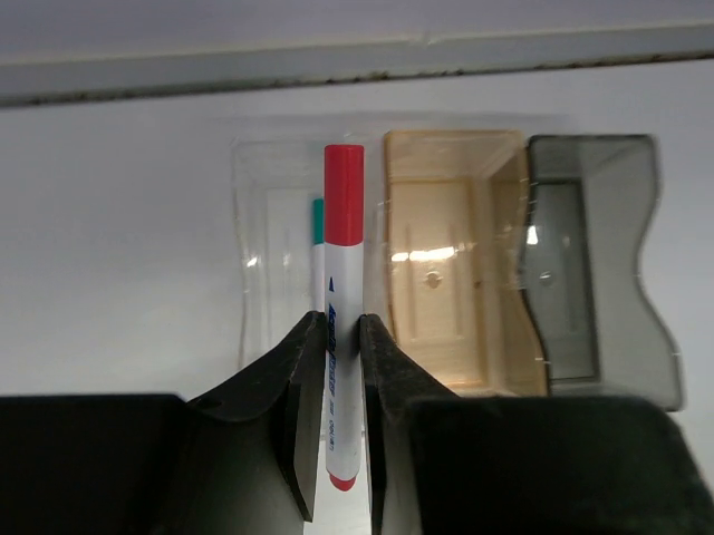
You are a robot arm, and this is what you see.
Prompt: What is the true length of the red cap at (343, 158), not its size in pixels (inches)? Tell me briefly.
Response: Tip to tip, the red cap at (343, 158) measures about 1.2 inches.

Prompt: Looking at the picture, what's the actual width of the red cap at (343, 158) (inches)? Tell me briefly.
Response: The real-world width of the red cap at (343, 158) is close to 0.5 inches.

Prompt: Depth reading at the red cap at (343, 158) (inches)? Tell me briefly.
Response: From the lens, the red cap at (343, 158) is about 5.1 inches away.

